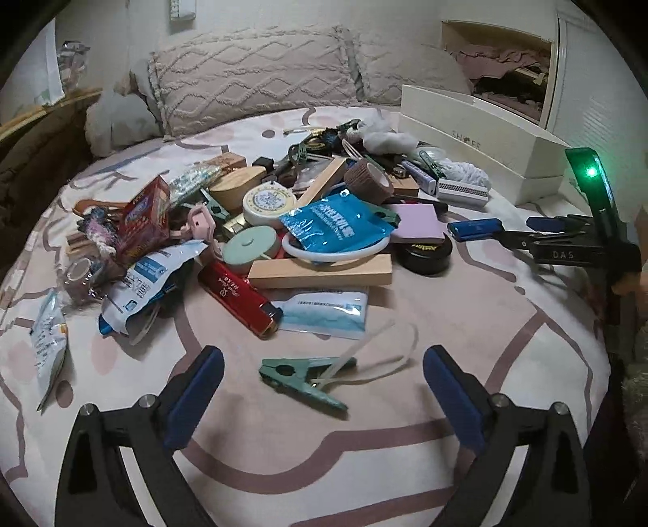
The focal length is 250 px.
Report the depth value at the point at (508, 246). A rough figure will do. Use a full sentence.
From where the picture was taken, the point at (508, 246) is about 21 cm away.
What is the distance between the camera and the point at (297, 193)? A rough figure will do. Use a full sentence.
The point at (297, 193) appears at a camera distance of 24 cm.
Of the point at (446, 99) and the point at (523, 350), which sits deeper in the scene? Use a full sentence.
Comparing how far the point at (446, 99) and the point at (523, 350) are from the camera, the farther is the point at (446, 99).
